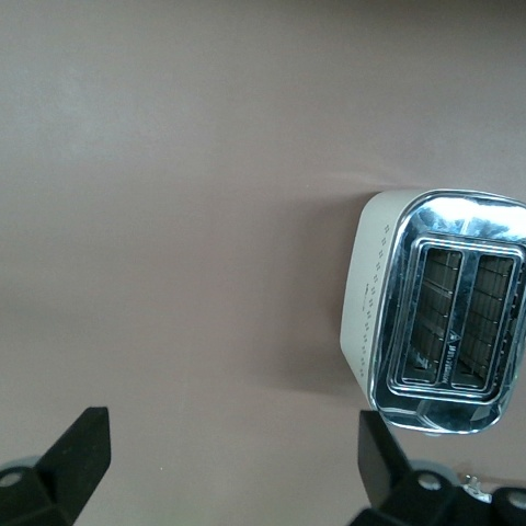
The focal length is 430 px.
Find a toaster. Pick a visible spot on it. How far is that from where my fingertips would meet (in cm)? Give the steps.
Where the fingertips would meet: at (237, 419), depth ≈ 16.4 cm
Toaster: at (446, 262), depth ≈ 42.5 cm
Forward = object depth - fingertip depth = 42.5 - 16.4 = 26.1 cm
Right of the fingertips ≈ 19.3 cm
Down from the fingertips ≈ -6.2 cm
Distance = √(forward² + right² + down²) = √(26.1² + 19.3² + (-6.2)²) = 33.0 cm
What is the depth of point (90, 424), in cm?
13.5
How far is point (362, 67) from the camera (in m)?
0.545
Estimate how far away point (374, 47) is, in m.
0.541
